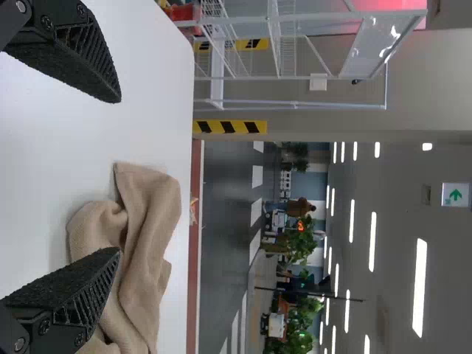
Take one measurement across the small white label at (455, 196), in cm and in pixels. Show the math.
Actual size ≈ 22.5 cm
Opposite edges: (455, 183), (455, 206)
Apparent size = 206 - 183 = 23 px
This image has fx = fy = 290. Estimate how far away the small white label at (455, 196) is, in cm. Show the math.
Distance from the camera = focal length × actual size / apparent size = 290 × 22.5 / 23 = 283.7 cm
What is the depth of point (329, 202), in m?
10.960
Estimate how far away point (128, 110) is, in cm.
41.8
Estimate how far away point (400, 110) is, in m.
1.968
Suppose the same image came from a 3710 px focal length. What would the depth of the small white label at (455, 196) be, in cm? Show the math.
Distance from the camera = focal length × actual size / apparent size = 3710 × 22.5 / 23 = 3629.3 cm
